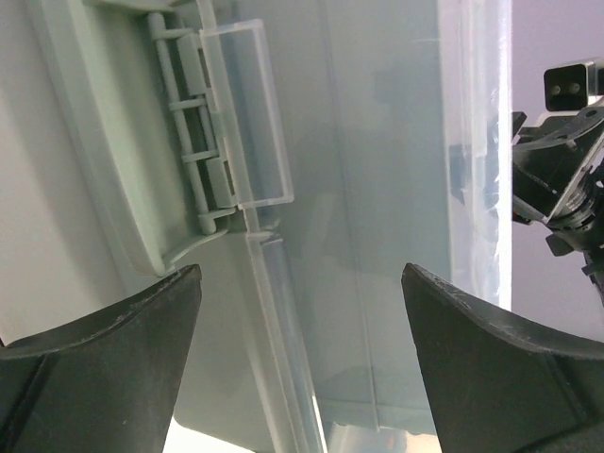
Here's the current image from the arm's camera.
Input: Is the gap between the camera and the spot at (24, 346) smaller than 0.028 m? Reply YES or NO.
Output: NO
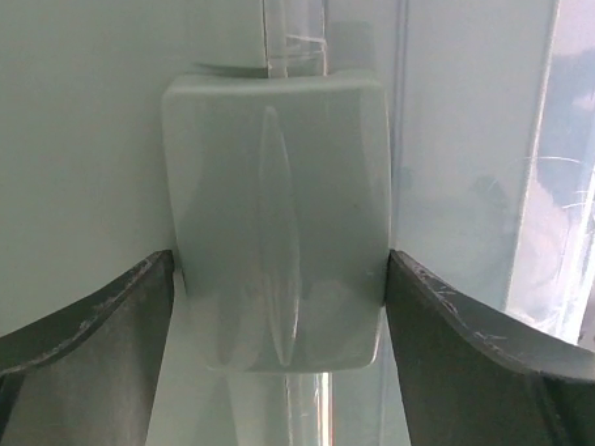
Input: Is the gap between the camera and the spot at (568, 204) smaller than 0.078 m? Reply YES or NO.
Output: NO
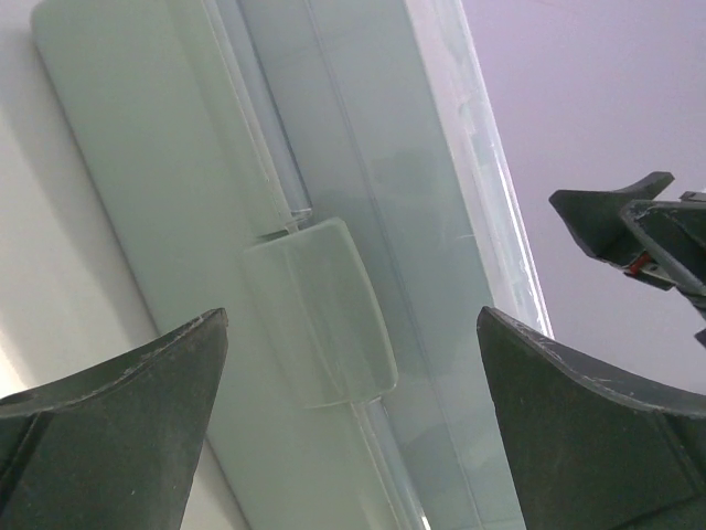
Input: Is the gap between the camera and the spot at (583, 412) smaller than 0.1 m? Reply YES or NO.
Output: YES
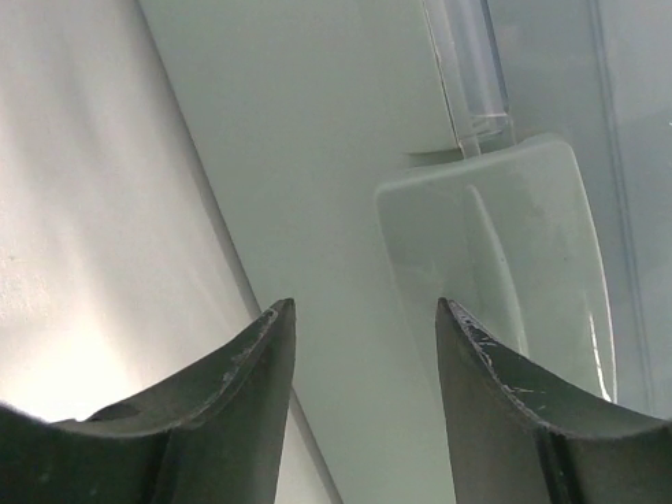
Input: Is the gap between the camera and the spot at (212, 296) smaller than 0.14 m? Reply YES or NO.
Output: NO
